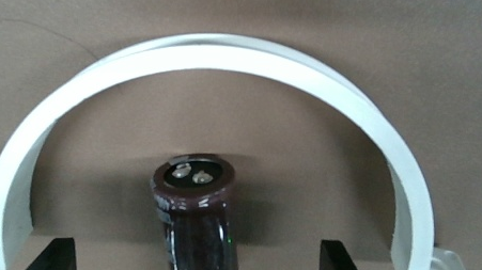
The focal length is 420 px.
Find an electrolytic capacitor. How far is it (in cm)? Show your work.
Position in the image: (199, 256)
Edges: (167, 249), (233, 237)
Size in the image = √((233 − 167)² + (249 − 237)²) = 67 px
Actual size ≈ 2.4 cm
Depth = focal length × actual size ÷ size in the image = 420 × 2.4 ÷ 67 = 15.0 cm
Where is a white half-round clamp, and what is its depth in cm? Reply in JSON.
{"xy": [199, 65], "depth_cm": 12.3}
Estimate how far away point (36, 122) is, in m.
0.13
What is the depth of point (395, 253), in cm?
16.5
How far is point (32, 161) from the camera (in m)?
0.15
